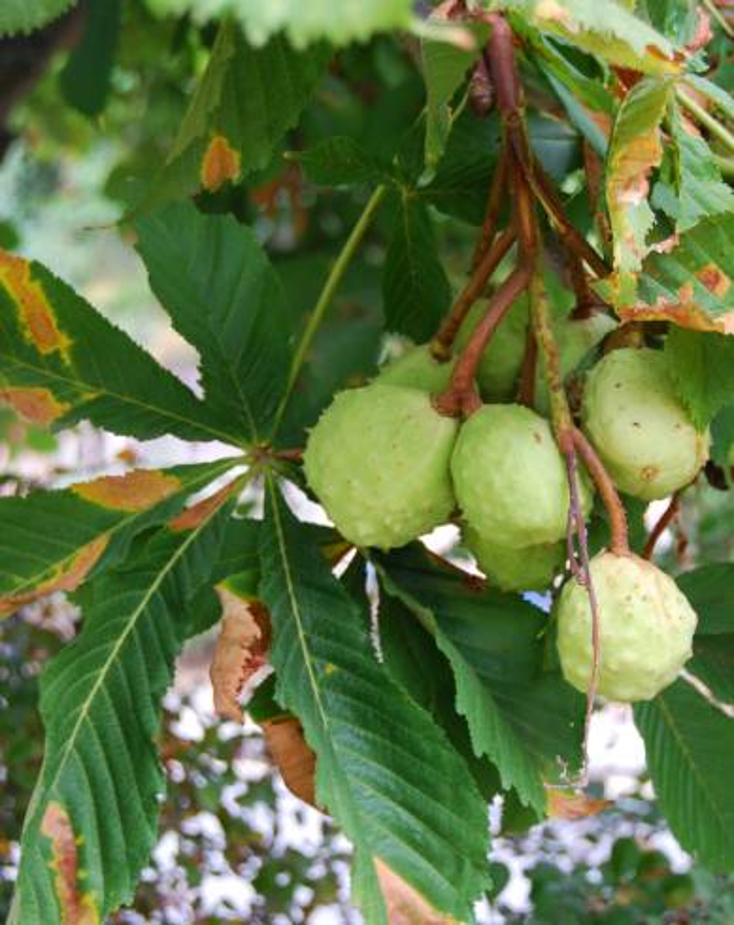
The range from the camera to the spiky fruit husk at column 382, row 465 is six hundred sixty-seven millimetres.
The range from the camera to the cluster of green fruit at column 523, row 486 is six hundred forty-one millimetres.
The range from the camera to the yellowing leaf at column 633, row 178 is six hundred twenty-eight millimetres.
